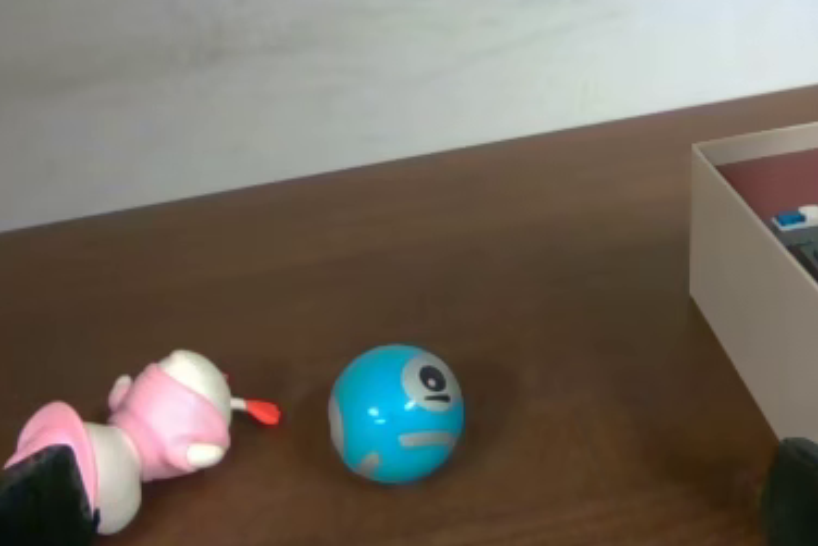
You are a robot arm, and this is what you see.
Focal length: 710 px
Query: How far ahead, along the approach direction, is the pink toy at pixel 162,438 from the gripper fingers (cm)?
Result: That'd be 17.5 centimetres.
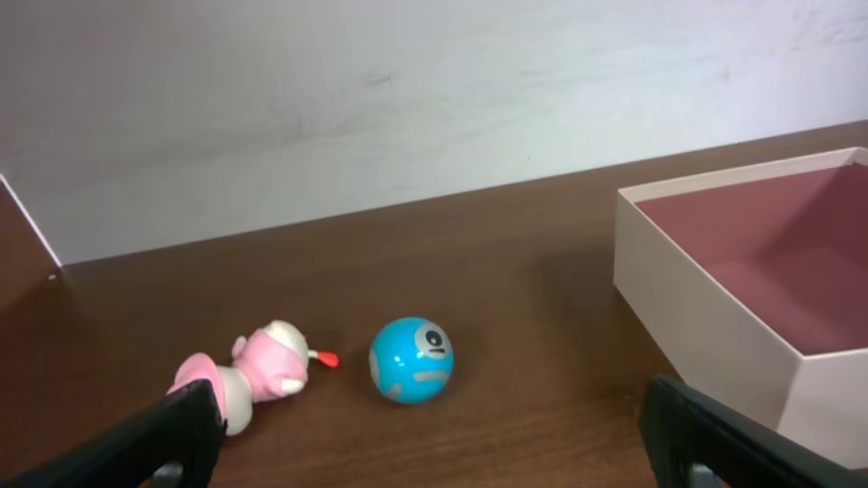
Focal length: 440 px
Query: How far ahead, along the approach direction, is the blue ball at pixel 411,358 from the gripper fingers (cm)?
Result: That'd be 15.4 centimetres.
